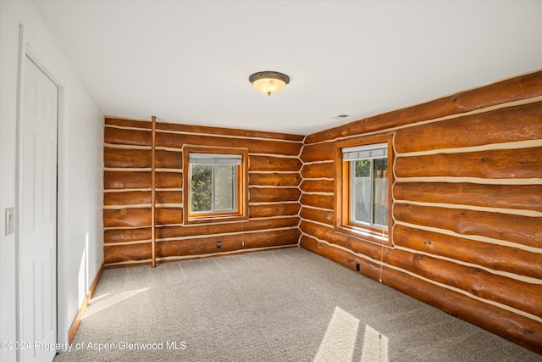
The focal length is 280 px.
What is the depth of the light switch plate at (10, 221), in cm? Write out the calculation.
Opposite edges: (9, 207), (9, 234)
Physical span ≈ 13.8 cm
Span in the image = 234 − 207 = 27 px
Depth = focal length × physical span ÷ span in the image = 280 × 13.8 ÷ 27 = 143.1 cm
